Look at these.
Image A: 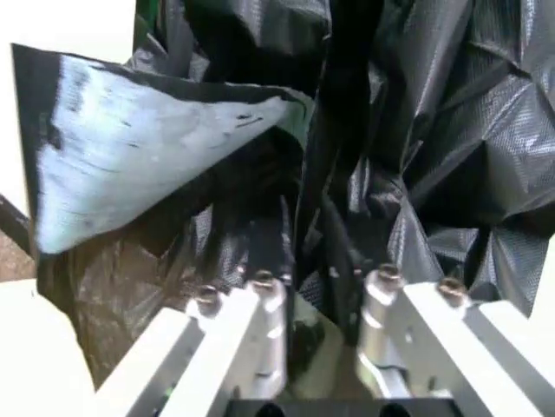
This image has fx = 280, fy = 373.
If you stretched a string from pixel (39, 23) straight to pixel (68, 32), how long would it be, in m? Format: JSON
{"answer_m": 0.046}
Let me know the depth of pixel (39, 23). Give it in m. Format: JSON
{"answer_m": 0.332}
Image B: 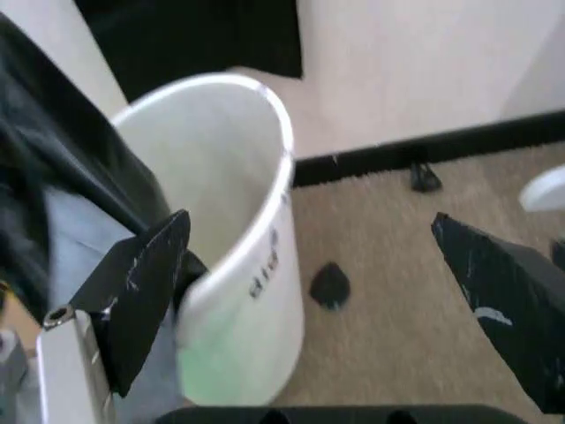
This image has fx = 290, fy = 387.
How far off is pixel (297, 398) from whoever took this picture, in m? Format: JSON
{"answer_m": 0.400}
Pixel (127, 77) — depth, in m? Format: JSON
{"answer_m": 0.421}
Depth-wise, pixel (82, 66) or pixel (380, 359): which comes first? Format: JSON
{"answer": "pixel (380, 359)"}
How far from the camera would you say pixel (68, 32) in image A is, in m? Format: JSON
{"answer_m": 0.322}
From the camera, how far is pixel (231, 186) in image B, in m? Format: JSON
{"answer_m": 0.408}
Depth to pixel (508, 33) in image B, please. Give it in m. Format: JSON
{"answer_m": 0.427}
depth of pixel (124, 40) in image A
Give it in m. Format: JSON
{"answer_m": 0.300}
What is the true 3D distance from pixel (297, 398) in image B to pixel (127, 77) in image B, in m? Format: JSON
{"answer_m": 0.427}
